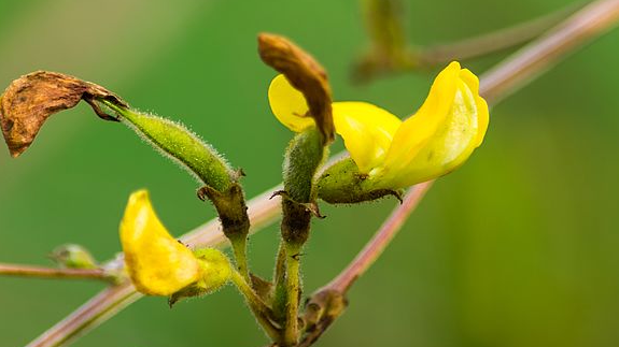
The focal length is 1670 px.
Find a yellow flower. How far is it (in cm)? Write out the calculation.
Pixel: (397, 136)
Opposite edges: (275, 115), (483, 132)
Size in the image = sqrt((483 - 275)^2 + (132 - 115)^2) = 209 px
Real size ≈ 1.5 cm
Distance from the camera = focal length * real size / size in the image = 1670 * 1.5 / 209 = 12.0 cm
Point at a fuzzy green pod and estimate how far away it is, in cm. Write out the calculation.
Pixel: (181, 147)
Opposite edges: (114, 107), (233, 183)
Size in the image = sqrt((233 - 114)^2 + (183 - 107)^2) = 141 px
Real size ≈ 1.0 cm
Distance from the camera = focal length * real size / size in the image = 1670 * 1.0 / 141 = 11.8 cm
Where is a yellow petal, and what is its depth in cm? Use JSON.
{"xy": [449, 135], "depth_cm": 12.1}
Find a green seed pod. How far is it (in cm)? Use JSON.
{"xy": [300, 184], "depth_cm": 12.1}
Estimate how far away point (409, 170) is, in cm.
12.2
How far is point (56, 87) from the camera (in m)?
0.12
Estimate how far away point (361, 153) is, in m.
0.12
